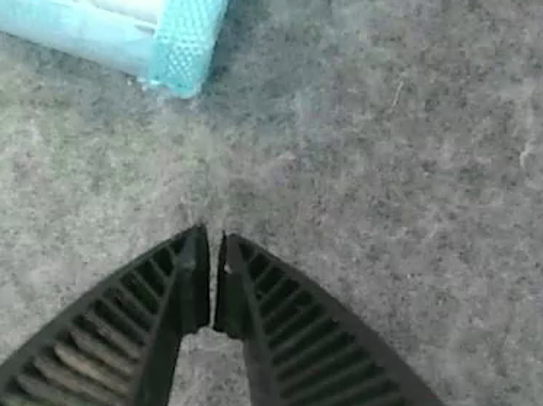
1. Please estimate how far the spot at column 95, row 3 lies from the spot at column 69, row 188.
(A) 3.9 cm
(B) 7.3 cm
A
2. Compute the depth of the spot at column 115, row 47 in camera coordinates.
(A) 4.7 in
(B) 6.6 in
A
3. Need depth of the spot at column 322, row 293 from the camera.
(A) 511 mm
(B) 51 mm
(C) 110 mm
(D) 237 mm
C
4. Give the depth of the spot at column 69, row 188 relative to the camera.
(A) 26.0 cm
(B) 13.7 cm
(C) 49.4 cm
B
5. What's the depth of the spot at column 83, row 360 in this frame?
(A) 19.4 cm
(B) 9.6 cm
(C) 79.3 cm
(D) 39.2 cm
B
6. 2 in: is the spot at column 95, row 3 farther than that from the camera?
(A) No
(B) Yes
B
